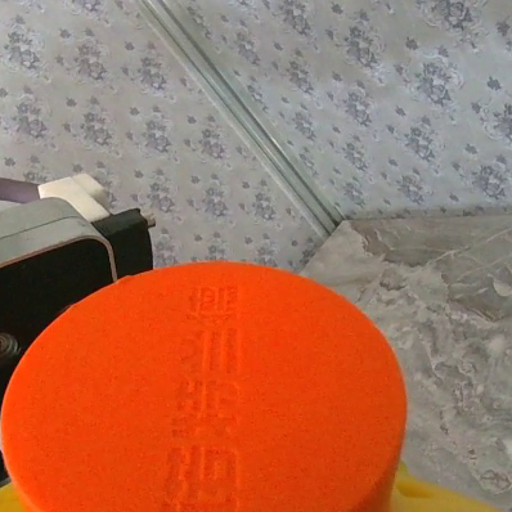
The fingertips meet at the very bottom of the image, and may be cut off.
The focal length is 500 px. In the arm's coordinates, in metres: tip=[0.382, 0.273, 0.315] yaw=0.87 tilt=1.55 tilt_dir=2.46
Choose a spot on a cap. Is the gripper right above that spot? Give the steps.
Cap: at (203, 413)
Going straight down, the gripper lands: below the picture
Gap right in the picture ≈ 0.020 m
Gap up in the picture ≈ -0.019 m, after correcting for the viewing angle (in raw pixels, the point is above the landing spot)
Picture right, in the arm's axes = (cos(yaw), sin(yaw)) = (cos(0.87), sin(0.87)) = (0.645, 0.764)
Picture up, in the arm's axes = (-sin(yaw), cos(yaw)) = (-0.764, 0.645)
Move = gap right * picture right + gap up * picture up = 0.020 * (0.645, 0.764) + (-0.019) * (-0.764, 0.645) = (0.027, 0.003) m
Target = tip + move = (0.382, 0.273) + (0.027, 0.003) = (0.409, 0.276) m
Length of the move = sqrt(0.027^2 + 0.003^2) = 0.027 m
Lined up (within 0.02 m)? 0.027 >= 0.02, so no
